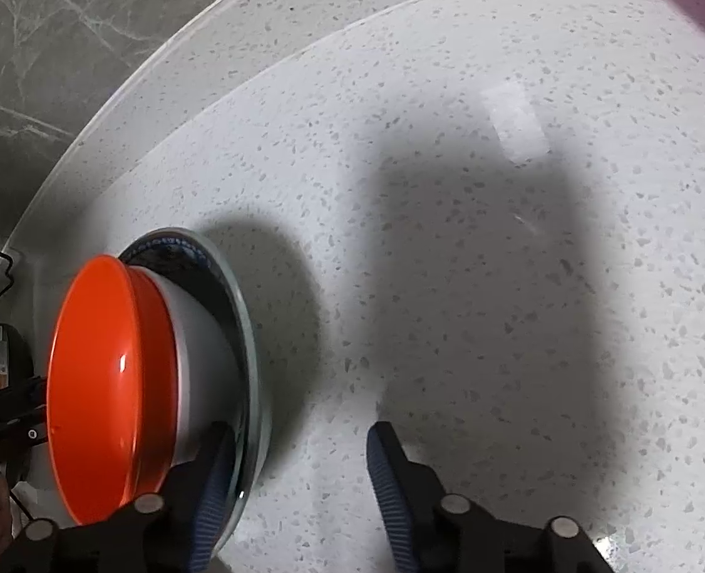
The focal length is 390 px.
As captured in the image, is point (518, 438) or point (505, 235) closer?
point (518, 438)

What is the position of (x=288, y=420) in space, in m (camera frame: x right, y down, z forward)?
(-0.027, 0.059, 0.160)

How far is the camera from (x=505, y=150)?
0.467 feet

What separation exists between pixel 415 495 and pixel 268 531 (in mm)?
108

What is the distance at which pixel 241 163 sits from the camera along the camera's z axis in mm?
222

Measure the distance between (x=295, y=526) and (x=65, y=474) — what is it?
12.1 cm

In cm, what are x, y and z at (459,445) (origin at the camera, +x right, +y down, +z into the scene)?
(3.9, 5.4, 12.4)

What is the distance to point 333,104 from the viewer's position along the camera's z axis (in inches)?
7.68

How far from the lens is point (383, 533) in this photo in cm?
12.7

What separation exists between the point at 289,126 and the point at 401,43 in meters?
0.082

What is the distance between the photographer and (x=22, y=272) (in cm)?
45.4

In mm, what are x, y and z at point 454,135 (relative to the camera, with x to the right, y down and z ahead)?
(46, -66, 155)

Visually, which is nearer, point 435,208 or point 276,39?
point 435,208

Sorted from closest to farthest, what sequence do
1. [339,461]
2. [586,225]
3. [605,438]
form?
1. [605,438]
2. [586,225]
3. [339,461]

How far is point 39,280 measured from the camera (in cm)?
41.0

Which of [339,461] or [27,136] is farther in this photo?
[27,136]

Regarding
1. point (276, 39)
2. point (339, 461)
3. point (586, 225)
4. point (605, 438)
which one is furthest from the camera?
point (276, 39)

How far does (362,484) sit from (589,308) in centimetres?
10.7

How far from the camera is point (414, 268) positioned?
5.89 inches

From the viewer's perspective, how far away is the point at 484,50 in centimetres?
15.7

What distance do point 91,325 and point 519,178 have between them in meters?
0.217

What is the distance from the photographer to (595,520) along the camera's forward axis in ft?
0.304

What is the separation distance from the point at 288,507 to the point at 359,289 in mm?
102
